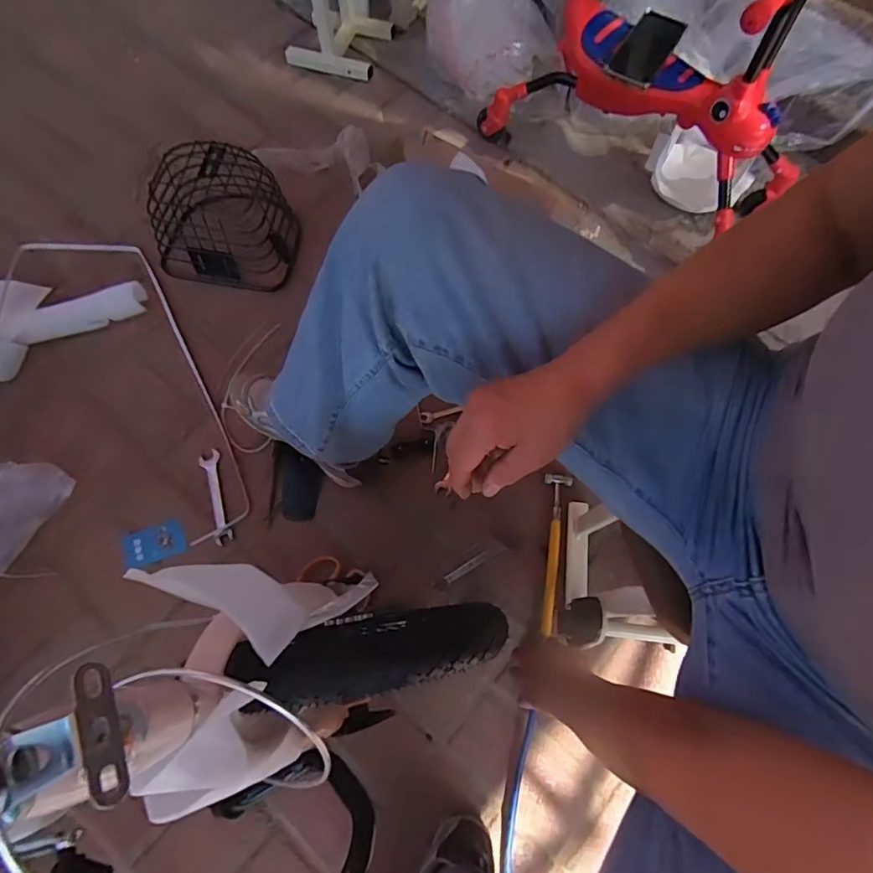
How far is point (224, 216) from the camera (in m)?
0.851
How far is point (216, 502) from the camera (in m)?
0.803
